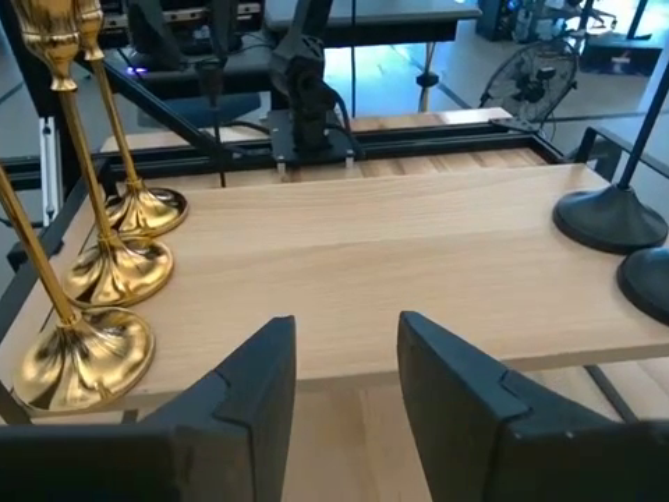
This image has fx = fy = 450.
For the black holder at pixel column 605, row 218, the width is six centimetres.
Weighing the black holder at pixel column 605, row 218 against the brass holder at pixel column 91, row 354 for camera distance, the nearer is the brass holder.
